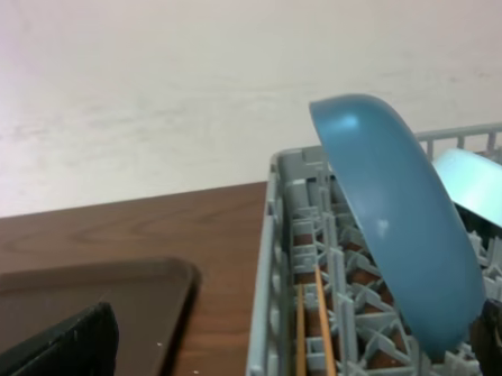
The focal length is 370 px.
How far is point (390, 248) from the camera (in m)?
0.180
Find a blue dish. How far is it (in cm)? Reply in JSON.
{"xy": [391, 185], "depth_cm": 18.7}
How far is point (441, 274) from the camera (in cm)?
18.6
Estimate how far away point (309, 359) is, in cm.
29.3
